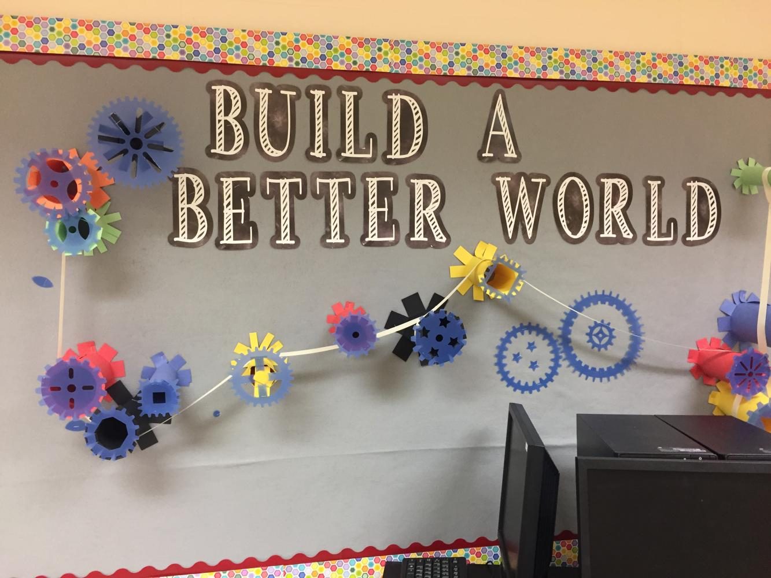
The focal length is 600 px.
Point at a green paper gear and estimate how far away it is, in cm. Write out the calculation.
Pixel: (106, 226)
Opposite edges: (103, 252), (107, 202)
Apparent size = √((107 − 103)² + (252 − 202)²) = 50 px
Physical size ≈ 11.7 cm
Depth = focal length × physical size ÷ apparent size = 600 × 11.7 ÷ 50 = 140.4 cm
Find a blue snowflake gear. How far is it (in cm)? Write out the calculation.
Pixel: (136, 142)
Opposite edges: (96, 114), (175, 169)
Apparent size = √((175 − 96)² + (169 − 114)²) = 96 px
Physical size ≈ 22.3 cm
Depth = focal length × physical size ÷ apparent size = 600 × 22.3 ÷ 96 = 139.4 cm
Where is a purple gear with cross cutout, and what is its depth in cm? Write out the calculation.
Pixel: (72, 388)
Opposite edges: (37, 392), (104, 382)
Apparent size = √((104 − 37)² + (392 − 382)²) = 68 px
Physical size ≈ 15.0 cm
Depth = focal length × physical size ÷ apparent size = 600 × 15.0 ÷ 68 = 132.4 cm
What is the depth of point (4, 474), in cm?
139.1
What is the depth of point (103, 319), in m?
1.411
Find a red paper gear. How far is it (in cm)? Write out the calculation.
Pixel: (99, 362)
Opposite edges: (78, 346), (122, 377)
Apparent size = √((122 − 78)² + (377 − 346)²) = 54 px
Physical size ≈ 12.8 cm
Depth = focal length × physical size ÷ apparent size = 600 × 12.8 ÷ 54 = 142.2 cm
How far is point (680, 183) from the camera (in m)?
1.564
